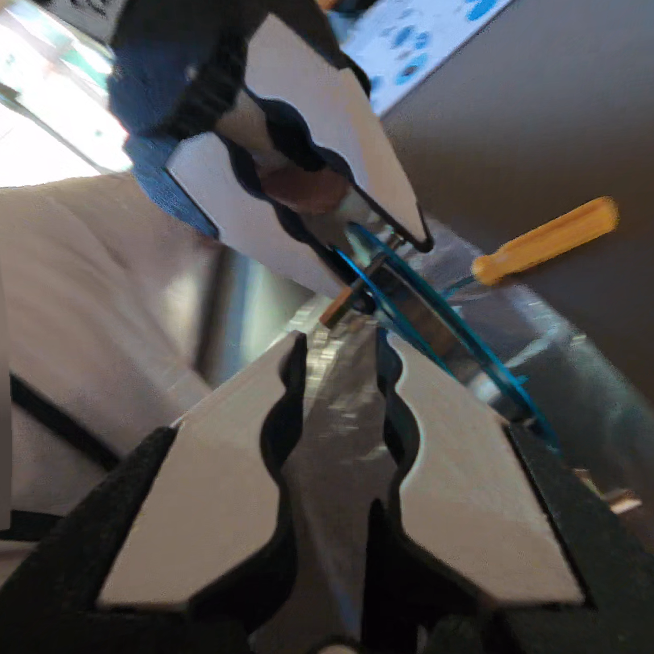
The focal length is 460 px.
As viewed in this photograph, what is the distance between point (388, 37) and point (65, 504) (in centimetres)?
59.8

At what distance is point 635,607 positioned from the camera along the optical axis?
0.056 meters

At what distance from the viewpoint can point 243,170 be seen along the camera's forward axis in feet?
0.597

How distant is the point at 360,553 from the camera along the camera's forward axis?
21.8 cm

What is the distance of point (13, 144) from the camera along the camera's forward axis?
2.523 metres

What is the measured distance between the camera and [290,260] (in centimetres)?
16.4

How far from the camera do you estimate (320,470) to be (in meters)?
0.269

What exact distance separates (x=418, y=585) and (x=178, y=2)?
218 mm

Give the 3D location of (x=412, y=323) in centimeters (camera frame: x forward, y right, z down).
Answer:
(13.9, 2.6, 0.0)

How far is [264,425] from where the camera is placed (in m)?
0.093

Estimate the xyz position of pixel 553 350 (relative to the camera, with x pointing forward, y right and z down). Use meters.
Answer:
(0.214, 0.108, 0.013)

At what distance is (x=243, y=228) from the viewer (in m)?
0.174

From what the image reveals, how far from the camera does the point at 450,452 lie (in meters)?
0.084

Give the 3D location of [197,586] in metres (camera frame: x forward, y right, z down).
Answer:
(0.061, -0.018, 0.037)
